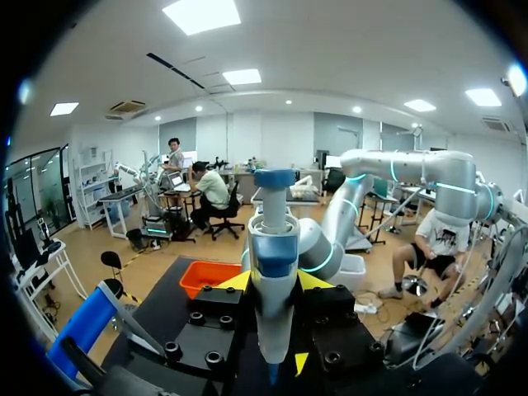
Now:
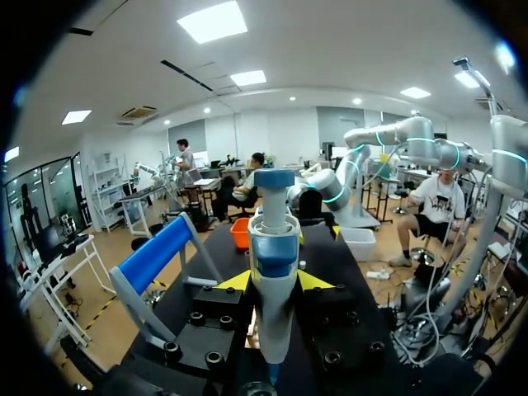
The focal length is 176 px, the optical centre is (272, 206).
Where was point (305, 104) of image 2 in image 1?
[302, 108]
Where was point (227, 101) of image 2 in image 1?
[220, 100]
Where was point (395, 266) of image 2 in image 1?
[384, 297]
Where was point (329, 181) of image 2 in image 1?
[312, 242]
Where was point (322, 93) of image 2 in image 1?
[320, 98]
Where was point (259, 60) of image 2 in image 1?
[253, 58]
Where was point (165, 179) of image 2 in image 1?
[146, 181]
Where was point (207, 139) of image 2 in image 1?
[197, 138]
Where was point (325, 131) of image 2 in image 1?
[320, 139]
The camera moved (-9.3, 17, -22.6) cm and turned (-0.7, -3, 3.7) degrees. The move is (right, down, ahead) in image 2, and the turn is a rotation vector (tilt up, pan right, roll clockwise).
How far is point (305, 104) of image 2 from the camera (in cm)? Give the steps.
Same point in image 1: (302, 108)
Lens distortion: too large to triangulate
Depth: about 460.4 cm
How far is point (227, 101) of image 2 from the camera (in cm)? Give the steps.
Same point in image 1: (220, 100)
Lens distortion: too large to triangulate
Depth: about 377.2 cm
